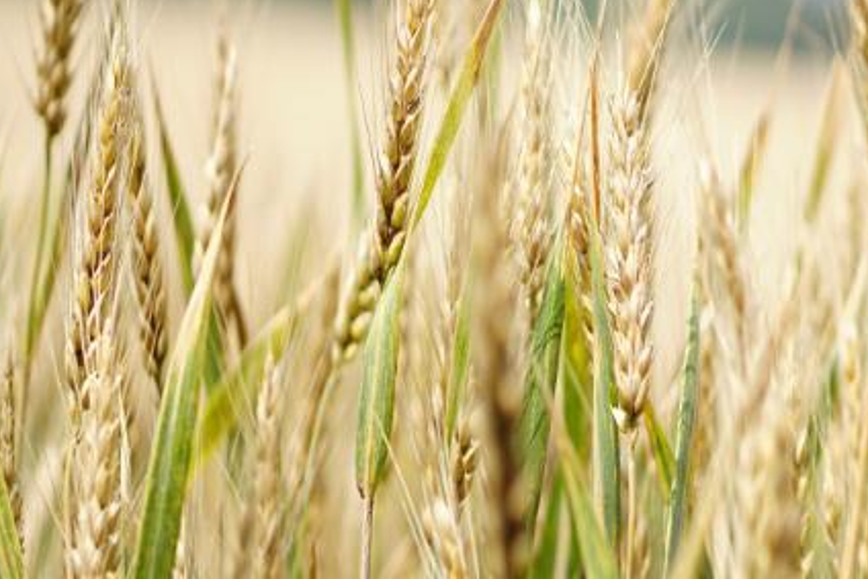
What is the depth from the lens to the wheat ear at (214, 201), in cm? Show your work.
Edge pixels: (220, 36), (232, 343)
Real span across the line of sight ≈ 7.6 cm
Span in pixels = √((232 − 220)² + (343 − 36)²) = 307 px
Focal length ≈ 3170 px
Depth = focal length × real span ÷ span in pixels = 3170 × 7.6 ÷ 307 = 78.5 cm
